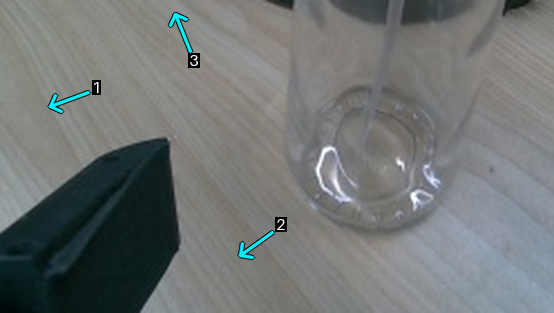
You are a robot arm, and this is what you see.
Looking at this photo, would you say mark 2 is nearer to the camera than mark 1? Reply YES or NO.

YES

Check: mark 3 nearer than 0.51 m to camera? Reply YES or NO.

YES

